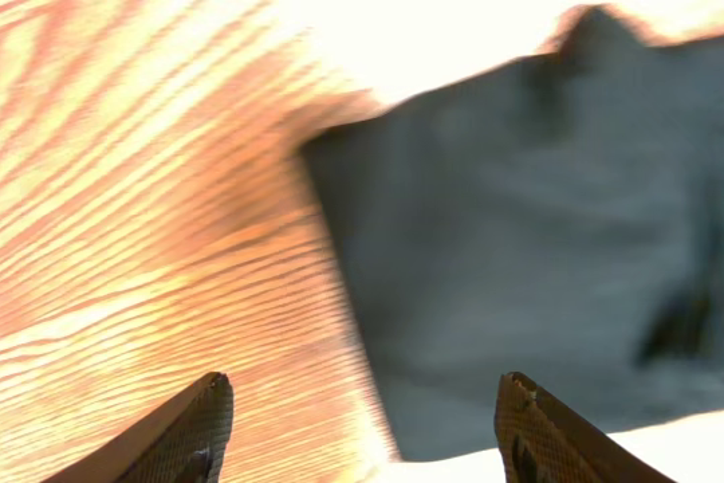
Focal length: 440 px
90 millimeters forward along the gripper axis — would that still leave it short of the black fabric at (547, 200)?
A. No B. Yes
B
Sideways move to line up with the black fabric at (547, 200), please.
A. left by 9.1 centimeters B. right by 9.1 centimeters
B
